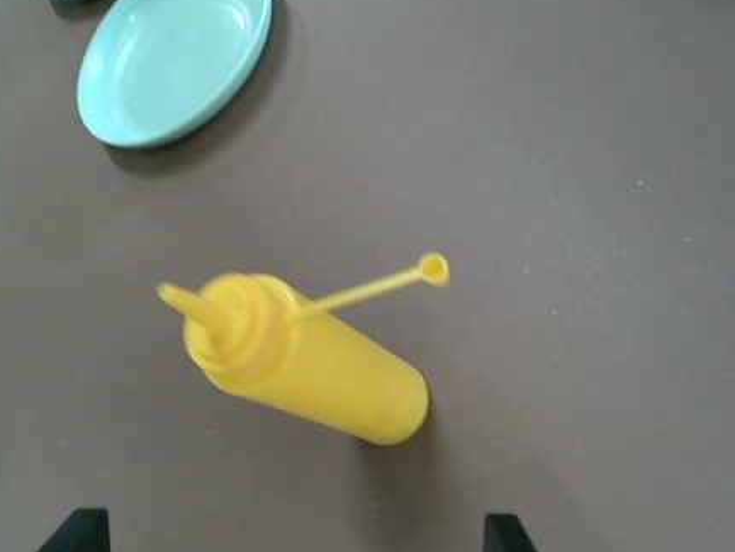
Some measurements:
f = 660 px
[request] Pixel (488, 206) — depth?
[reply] Maybe 381 millimetres.
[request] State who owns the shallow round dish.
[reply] I can't tell from the photo who owns the dish.
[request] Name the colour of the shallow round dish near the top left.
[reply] The dish is a light turquoise colour.
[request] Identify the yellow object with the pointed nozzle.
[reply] It is a plastic squeeze bottle.
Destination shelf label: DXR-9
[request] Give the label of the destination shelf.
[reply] The destination shelf label is DXR-9.
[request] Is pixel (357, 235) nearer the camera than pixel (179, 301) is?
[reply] no
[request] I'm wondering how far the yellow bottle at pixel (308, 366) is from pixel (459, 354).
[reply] 127 millimetres
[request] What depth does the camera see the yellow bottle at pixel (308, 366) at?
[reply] 252 millimetres from the camera.
